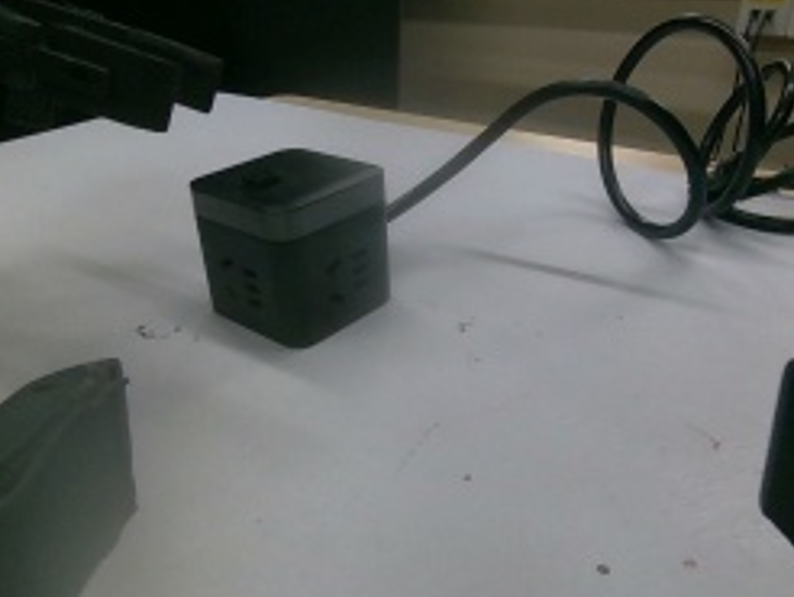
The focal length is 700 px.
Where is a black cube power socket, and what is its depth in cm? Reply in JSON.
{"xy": [292, 204], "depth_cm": 24.2}
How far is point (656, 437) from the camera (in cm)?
21.5
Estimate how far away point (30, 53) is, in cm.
21.2
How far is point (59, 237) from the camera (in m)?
0.379
